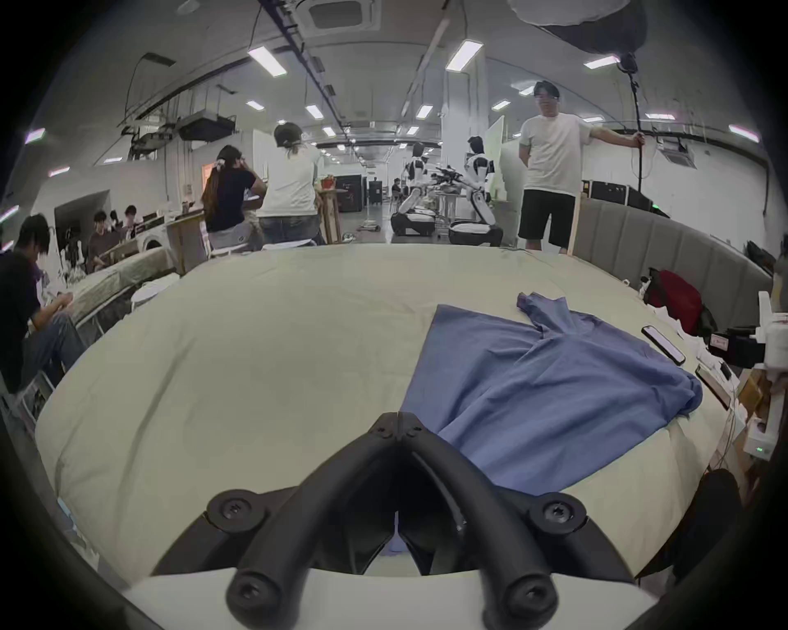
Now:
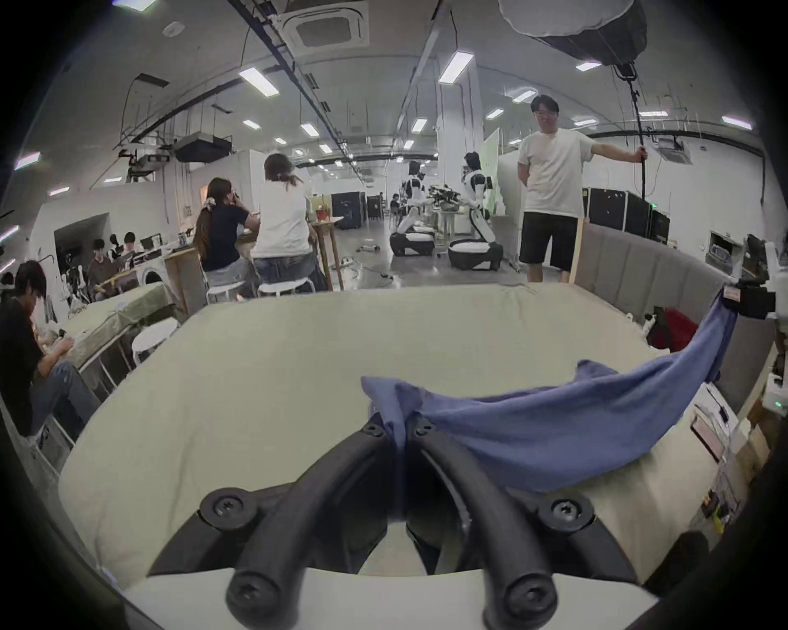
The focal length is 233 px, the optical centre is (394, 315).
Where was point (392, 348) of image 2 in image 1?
[399, 279]
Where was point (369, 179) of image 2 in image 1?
[371, 164]
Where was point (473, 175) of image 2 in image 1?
[476, 158]
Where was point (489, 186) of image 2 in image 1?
[491, 170]
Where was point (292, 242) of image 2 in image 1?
[299, 202]
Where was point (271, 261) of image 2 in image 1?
[277, 220]
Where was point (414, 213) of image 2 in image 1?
[416, 194]
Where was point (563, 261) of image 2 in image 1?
[561, 239]
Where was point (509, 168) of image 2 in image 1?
[512, 155]
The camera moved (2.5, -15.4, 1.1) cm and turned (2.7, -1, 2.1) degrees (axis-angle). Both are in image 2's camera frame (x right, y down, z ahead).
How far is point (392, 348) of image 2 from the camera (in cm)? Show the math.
Same point in image 1: (399, 279)
Lens distortion: small
With the camera's turn undone = (399, 279) rotated by (-2.7, 1, -2.1) degrees = (402, 290)
Shift in y = 290 - 348 = -58 px
Pixels from centre = 290 - 315 = -25 px
Depth = (focal length * move down - pixels from centre * move ahead) / shift = (233 * (-15.4) - (-25) * 1.1) / (-58) = (-3588.2 - (-27.5)) / (-58) = -3560.7 / (-58) = 61.4 cm
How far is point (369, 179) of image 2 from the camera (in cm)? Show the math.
Same point in image 1: (371, 164)
Lens distortion: too large to triangulate
Depth by eye ~ 675.1 cm
